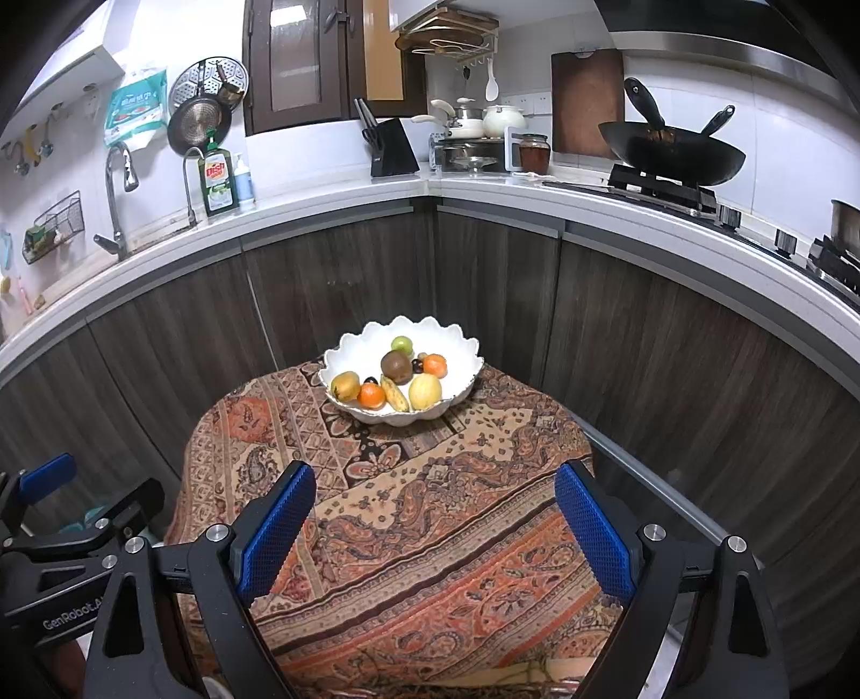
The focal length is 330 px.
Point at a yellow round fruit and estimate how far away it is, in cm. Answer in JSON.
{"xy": [425, 389], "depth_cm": 52.8}
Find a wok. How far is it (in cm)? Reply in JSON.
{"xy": [649, 154], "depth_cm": 41.4}
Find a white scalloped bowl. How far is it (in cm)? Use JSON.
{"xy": [359, 352], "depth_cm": 65.0}
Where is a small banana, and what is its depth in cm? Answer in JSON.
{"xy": [395, 397], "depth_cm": 54.4}
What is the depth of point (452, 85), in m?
0.997
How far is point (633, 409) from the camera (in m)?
0.466
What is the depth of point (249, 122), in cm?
77.7
